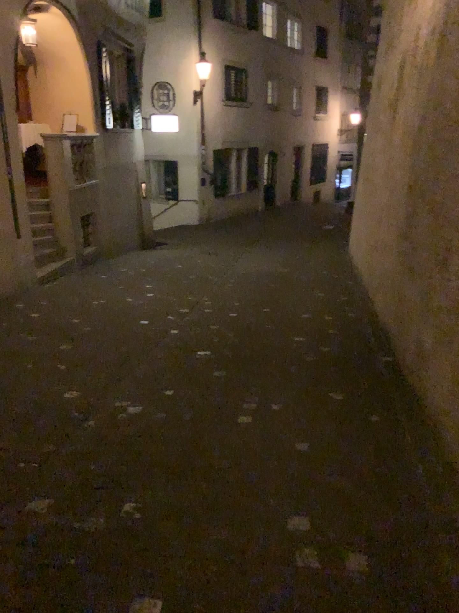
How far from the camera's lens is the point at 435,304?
9.46 ft

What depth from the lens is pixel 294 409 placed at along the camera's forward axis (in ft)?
10.7

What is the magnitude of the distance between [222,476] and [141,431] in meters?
0.71

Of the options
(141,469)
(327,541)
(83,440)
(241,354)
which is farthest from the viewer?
(241,354)

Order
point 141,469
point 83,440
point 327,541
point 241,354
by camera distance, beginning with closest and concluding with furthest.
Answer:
point 327,541
point 141,469
point 83,440
point 241,354

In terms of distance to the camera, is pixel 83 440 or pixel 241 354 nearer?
pixel 83 440

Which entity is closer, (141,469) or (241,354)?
(141,469)

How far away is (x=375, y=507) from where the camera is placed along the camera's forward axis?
2.21 m

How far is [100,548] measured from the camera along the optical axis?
1.96 m

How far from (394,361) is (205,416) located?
1.75m

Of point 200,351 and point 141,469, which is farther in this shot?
point 200,351

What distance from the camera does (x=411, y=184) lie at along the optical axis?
387cm

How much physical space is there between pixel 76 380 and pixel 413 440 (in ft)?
7.79

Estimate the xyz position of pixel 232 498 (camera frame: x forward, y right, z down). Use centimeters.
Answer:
(229, 2, 90)

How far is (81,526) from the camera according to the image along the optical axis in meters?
2.09

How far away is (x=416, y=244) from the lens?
137 inches

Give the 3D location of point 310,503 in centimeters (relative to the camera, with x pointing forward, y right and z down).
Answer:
(225, 37, 90)

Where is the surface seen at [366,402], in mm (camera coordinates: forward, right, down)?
(3357, 913, 681)

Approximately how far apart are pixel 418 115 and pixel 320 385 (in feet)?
7.21

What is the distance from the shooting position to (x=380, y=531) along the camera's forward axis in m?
2.05

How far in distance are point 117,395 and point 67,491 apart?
3.85ft

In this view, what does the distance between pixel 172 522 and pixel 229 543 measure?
28cm

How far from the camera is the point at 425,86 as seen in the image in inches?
145
